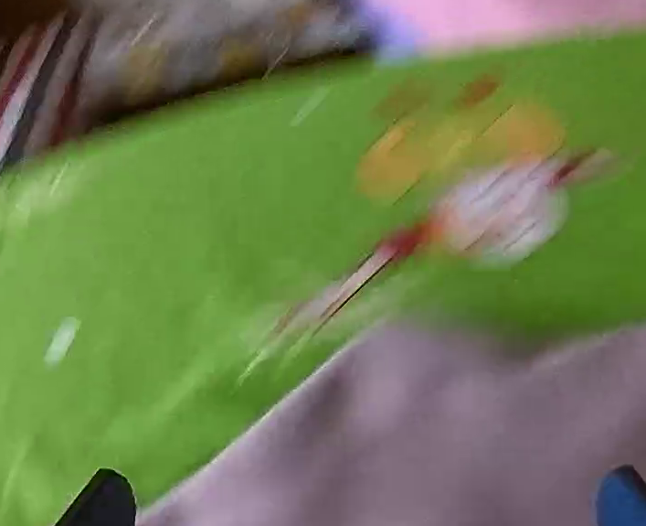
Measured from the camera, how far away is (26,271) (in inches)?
9.74

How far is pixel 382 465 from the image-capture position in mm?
141

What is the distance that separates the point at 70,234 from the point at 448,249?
17.9 cm

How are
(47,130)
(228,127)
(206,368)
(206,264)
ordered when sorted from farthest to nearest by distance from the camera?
(47,130), (228,127), (206,264), (206,368)

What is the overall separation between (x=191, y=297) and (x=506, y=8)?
643 millimetres

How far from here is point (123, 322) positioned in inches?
8.33

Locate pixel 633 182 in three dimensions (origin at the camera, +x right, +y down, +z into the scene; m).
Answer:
(0.138, -0.039, 0.224)

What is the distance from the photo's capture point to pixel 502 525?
128 millimetres

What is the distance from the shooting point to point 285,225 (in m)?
0.236

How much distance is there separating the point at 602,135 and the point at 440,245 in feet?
0.381

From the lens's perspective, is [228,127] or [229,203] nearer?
[229,203]

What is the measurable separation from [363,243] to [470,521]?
118 millimetres

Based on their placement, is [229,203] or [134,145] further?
[134,145]

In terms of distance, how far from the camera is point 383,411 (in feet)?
0.478

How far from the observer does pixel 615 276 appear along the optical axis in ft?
0.618

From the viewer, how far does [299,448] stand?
5.60 inches

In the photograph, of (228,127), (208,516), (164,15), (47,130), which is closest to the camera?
(208,516)

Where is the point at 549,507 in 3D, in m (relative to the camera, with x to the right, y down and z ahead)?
(0.058, 0.063, 0.127)

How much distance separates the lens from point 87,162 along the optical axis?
306 mm

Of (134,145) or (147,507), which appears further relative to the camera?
(134,145)

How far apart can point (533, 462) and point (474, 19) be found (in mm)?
725

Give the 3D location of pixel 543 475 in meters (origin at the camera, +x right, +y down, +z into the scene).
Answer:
(0.058, 0.055, 0.132)

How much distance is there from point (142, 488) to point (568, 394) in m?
0.131
